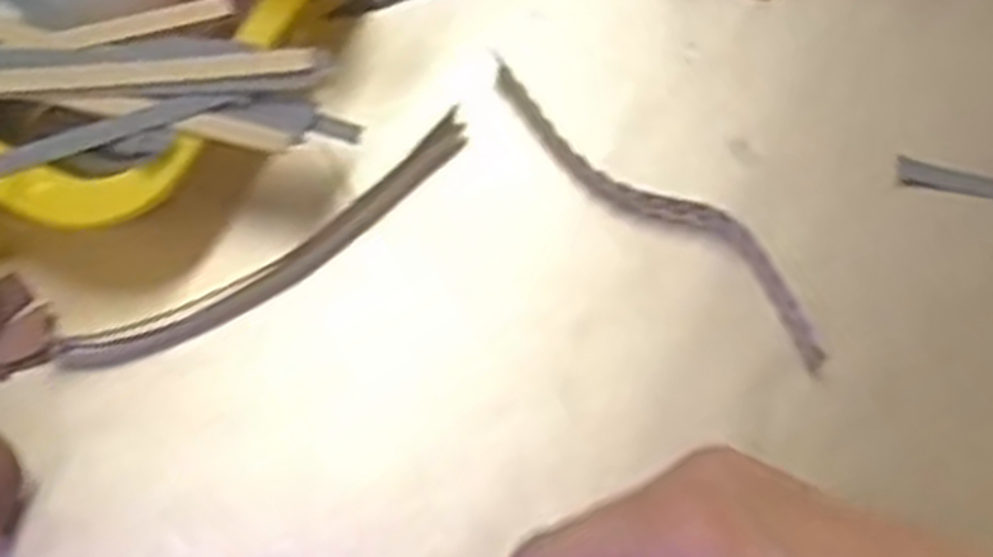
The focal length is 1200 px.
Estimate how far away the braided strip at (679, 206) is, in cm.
44.5
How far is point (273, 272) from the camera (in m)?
0.431
